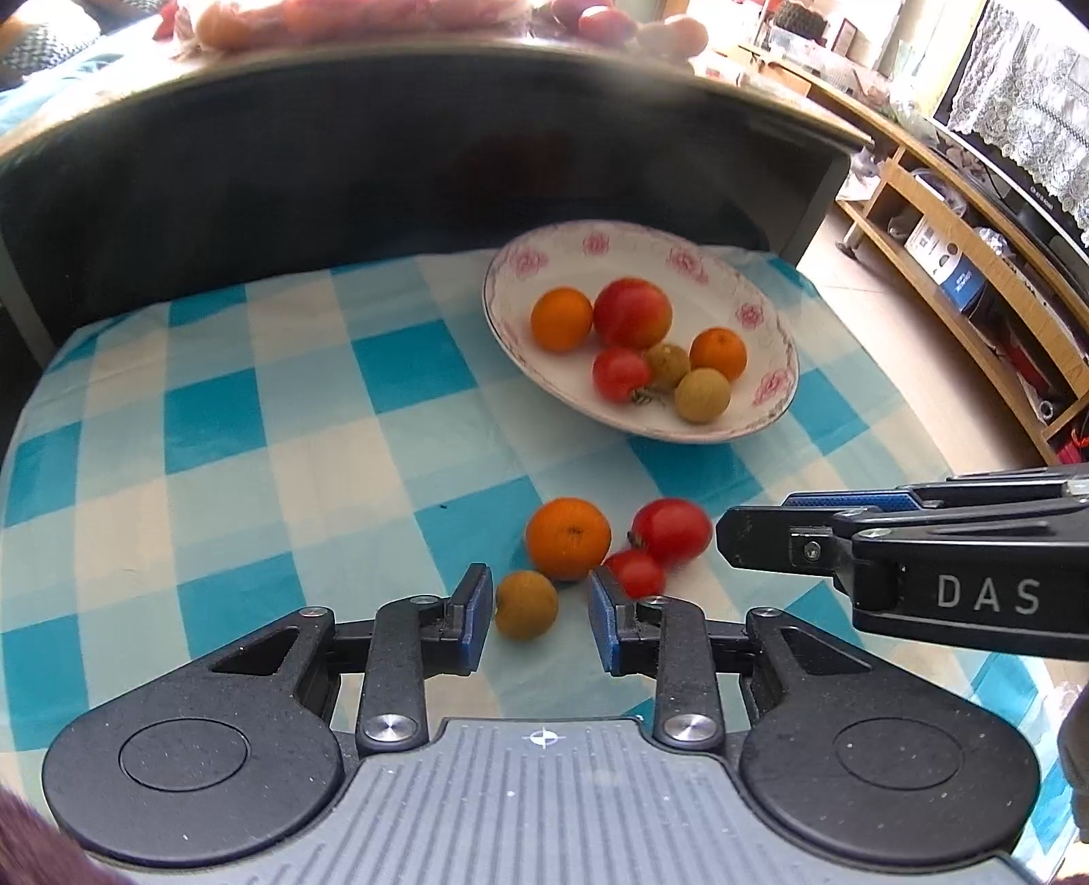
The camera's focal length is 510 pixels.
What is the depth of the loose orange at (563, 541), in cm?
19.9
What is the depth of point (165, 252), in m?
0.227
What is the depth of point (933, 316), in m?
1.035
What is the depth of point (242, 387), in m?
0.231
